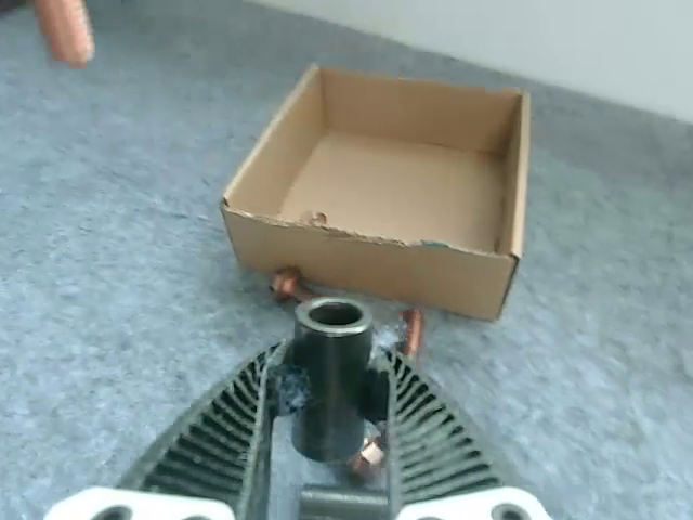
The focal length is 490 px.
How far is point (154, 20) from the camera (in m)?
0.54
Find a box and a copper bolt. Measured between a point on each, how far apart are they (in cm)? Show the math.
Box: at (413, 165), depth ≈ 35.2 cm
Copper bolt: at (287, 286), depth ≈ 26.4 cm
Difference across the image ≈ 11.4 cm
Depth difference = 35.2 − 26.4 = 8.8 cm
Total distance = √(difference across the image² + depth difference²) = √(11.4² + 8.8²) = 14.4 cm
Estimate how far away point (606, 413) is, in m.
0.23
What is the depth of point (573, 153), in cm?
36.5
